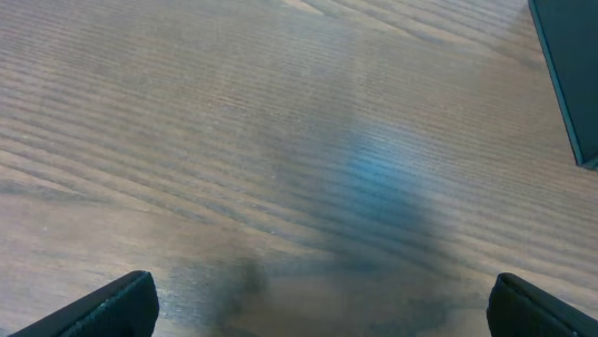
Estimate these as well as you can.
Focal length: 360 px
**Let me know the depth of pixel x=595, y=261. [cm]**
19.9 cm

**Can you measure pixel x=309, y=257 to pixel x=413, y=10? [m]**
0.223 m

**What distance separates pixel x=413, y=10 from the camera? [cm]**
29.1 cm

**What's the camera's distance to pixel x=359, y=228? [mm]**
197 mm

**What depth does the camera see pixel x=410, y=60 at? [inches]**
10.3 in

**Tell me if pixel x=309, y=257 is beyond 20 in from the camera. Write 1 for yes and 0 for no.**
0

